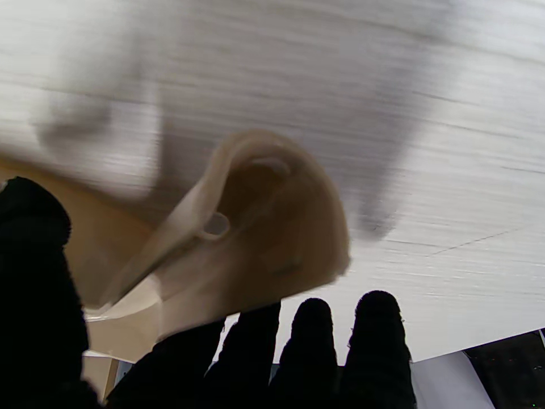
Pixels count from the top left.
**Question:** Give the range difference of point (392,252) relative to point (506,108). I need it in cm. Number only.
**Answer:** 8.2

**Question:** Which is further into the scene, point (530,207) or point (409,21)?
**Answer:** point (530,207)

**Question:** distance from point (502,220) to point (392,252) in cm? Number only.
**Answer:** 5.4

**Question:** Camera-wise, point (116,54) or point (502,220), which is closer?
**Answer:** point (116,54)

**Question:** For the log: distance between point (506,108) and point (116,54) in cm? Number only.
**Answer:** 12.0

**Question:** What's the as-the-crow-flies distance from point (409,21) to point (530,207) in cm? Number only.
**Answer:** 11.5

